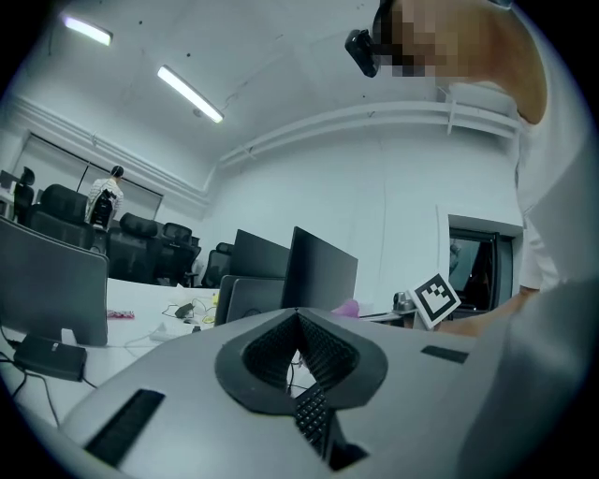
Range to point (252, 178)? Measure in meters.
2.568 meters from the camera.

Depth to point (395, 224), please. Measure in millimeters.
The depth is 1194 millimeters.

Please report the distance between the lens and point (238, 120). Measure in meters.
That's 2.082 meters.

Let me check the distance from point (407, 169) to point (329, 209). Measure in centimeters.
It's about 99.7 centimeters.

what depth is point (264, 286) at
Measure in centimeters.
Approximately 62.1 centimeters.

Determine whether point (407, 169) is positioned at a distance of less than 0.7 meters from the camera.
Nope.

